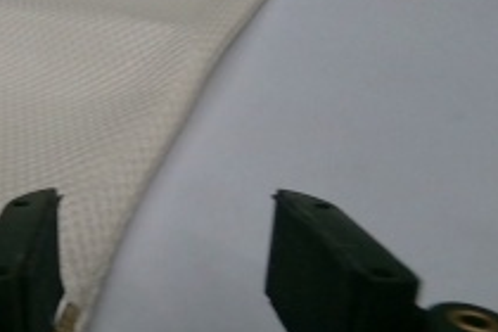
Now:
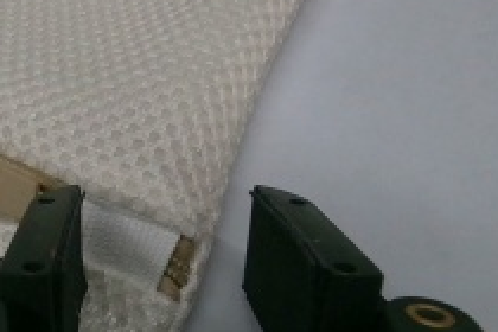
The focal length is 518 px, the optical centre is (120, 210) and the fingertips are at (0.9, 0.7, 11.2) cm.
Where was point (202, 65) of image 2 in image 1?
[92, 184]
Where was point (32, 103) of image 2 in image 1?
out of view
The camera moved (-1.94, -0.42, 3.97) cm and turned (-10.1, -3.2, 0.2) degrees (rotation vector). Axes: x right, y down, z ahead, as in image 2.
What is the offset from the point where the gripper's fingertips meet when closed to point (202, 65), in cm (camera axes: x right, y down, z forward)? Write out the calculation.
In image 1: (92, 184)
Lens distortion: small
With the camera's turn undone = (92, 184) rotated by (10.1, 3.2, -0.2) degrees = (120, 91)
Parallax in x = 120 - 202 = -82 px
Pixels from centre = 120 - 120 = 0 px
Depth = (focal length × move right - pixels from centre × move ahead) / parallax = (518 × (-1.94) - 0 × 3.97) / (-82) = (-1004.92 - 0) / (-82) = -1004.92 / (-82) = 12.3 cm
Right of the camera = (x - centre x) × depth / focal length = (202 - 120) × 12.3 / 518 = 1.9 cm
Down from the camera = (y - centre y) × depth / focal length = (65 - 210) × 12.3 / 518 = -3.4 cm
Offset = (right, down, depth) - fingertips = (1.9, -3.4, 12.3) - (0.9, 0.7, 11.2) = (1.0, -4.1, 1.1) cm
Between the fingers? no
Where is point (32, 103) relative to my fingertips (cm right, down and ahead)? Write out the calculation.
In image 1: out of view, so can't triangulate
Depth by eye ≈ 12.0 cm
Right of the camera = (x - centre x) × depth / focal length = (32 - 120) × 12.0 / 518 = -2.0 cm
Down from the camera = (y - centre y) × depth / focal length = (103 - 210) × 12.0 / 518 = -2.5 cm
Offset = (right, down, depth) - fingertips = (-2.0, -2.5, 12.0) - (0.9, 0.7, 11.2) = (-2.9, -3.2, 0.8) cm
Between the fingers? no
